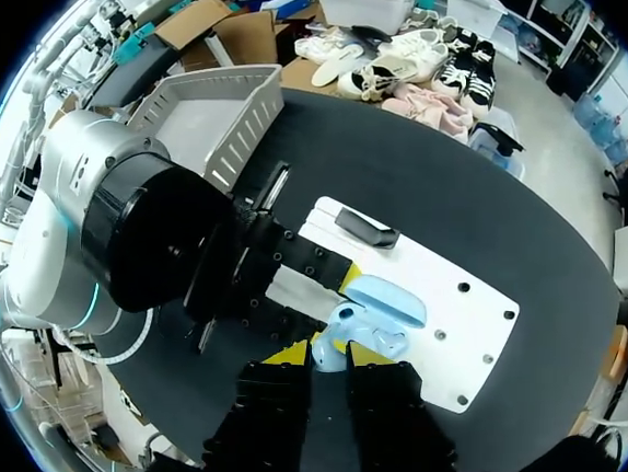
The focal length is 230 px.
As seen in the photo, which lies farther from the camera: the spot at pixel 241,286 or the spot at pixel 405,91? the spot at pixel 405,91
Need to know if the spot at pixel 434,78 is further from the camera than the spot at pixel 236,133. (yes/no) yes
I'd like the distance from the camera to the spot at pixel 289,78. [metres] about 0.69m
